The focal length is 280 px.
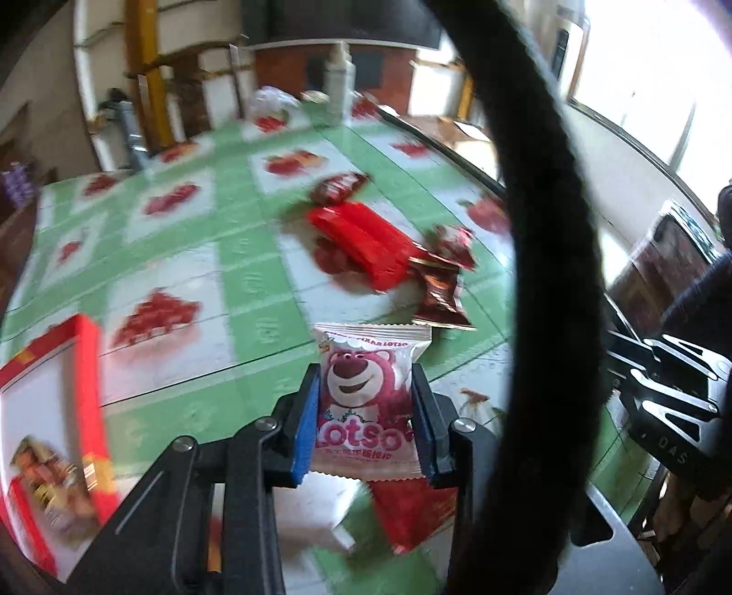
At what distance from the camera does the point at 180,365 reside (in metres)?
0.174

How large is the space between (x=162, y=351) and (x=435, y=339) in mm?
213

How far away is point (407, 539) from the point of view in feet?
0.359

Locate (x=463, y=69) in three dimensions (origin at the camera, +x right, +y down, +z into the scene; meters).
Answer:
(0.779, -1.808, 1.530)

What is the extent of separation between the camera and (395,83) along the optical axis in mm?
1450

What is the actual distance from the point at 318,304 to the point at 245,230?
0.400ft

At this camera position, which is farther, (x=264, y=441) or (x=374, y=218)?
(x=374, y=218)

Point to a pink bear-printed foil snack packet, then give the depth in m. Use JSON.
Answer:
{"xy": [369, 403], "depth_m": 0.102}

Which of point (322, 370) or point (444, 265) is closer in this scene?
point (322, 370)

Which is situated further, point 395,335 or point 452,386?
point 452,386

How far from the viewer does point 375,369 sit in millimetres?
109

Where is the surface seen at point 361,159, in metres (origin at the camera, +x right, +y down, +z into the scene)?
(-0.002, -0.207, 0.372)

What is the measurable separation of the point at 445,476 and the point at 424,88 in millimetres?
2224

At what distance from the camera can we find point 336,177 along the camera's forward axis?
10.82 inches

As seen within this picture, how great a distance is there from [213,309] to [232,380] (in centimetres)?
6.5

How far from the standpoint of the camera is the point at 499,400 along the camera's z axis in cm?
17.6

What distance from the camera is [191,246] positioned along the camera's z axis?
0.808 feet

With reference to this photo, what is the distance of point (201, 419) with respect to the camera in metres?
0.154
